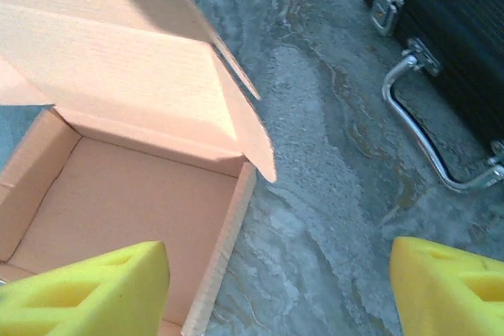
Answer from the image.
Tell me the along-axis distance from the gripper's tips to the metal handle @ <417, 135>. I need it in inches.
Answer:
6.2 inches or so.
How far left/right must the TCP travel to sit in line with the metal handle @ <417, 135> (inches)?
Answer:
Just about 3.9 inches right.
